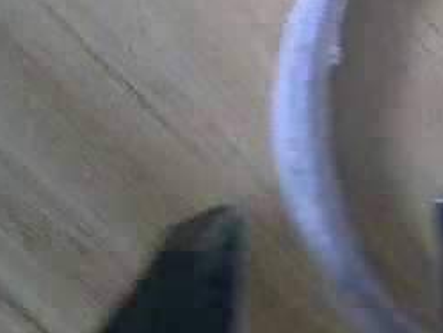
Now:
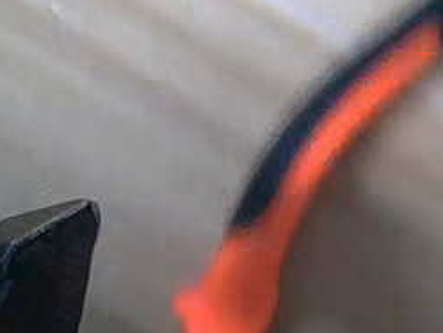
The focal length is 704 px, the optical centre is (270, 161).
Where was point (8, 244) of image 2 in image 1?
on the gripper
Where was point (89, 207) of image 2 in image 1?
on the gripper
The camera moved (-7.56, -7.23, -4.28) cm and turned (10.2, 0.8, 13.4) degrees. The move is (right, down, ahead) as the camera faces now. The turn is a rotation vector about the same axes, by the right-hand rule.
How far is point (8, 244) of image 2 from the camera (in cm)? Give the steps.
In image 1: it moves with the camera, so can't triangulate
Estimated depth ≈ 7.6 cm
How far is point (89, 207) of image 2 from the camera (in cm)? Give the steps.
In image 1: it moves with the camera, so can't triangulate
Estimated depth ≈ 10.0 cm
